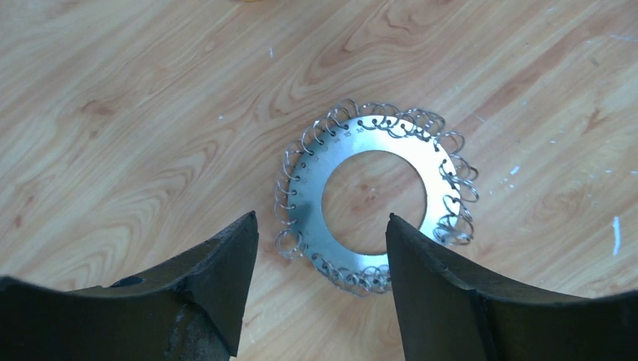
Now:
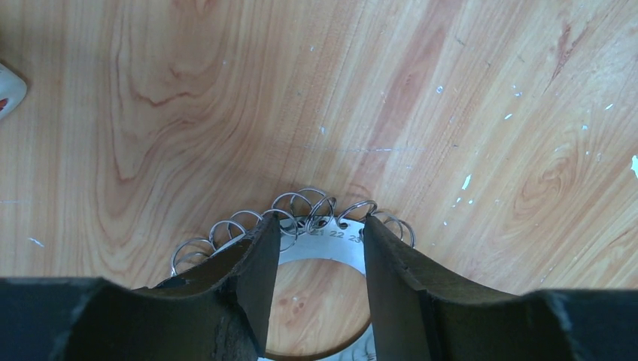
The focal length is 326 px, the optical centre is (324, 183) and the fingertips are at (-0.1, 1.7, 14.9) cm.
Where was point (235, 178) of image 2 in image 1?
[398, 84]
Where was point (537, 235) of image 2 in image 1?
[541, 243]
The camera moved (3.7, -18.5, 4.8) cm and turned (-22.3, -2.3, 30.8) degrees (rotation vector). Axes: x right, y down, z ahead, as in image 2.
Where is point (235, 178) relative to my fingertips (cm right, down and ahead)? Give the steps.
Match in image 1: (398, 84)
Lens distortion: small
With the camera's turn undone = (398, 84) rotated by (22.3, 2.3, -30.8) degrees = (315, -116)
Shift in y = -116 − 178 = -294 px
Pixels from centre = -116 − 183 = -299 px
Depth = (focal length × move down − pixels from centre × move ahead) / shift = (326 × (-18.5) − (-299) × 4.8) / (-294) = (-6031 − (-1435.2)) / (-294) = -4595.8 / (-294) = 15.6 cm
Right of the camera = (x − centre x) × depth / focal length = (235 − 324) × 15.6 / 326 = -4.3 cm
Down from the camera = (y − centre y) × depth / focal length = (178 − 183) × 15.6 / 326 = -0.2 cm
Offset = (right, down, depth) − fingertips = (-4.3, -0.2, 15.6) − (-0.1, 1.7, 14.9) = (-4.2, -1.9, 0.7) cm
Between the fingers? no
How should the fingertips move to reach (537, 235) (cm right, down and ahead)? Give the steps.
Match in image 1: (541, 243)
Lens distortion: small
With the camera's turn undone = (541, 243) rotated by (22.3, 2.3, -30.8) degrees = (542, -18)
Shift in y = -18 − 235 = -253 px
Pixels from centre = -18 − 183 = -201 px
Depth = (focal length × move down − pixels from centre × move ahead) / shift = (326 × (-18.5) − (-201) × 4.8) / (-253) = (-6031 − (-964.8)) / (-253) = -5066.2 / (-253) = 20.0 cm
Right of the camera ≈ 13.2 cm
Down from the camera ≈ 3.3 cm
Offset = (right, down, depth) − fingertips = (13.2, 3.3, 20.0) − (-0.1, 1.7, 14.9) = (13.3, 1.6, 5.1) cm
Between the fingers? no
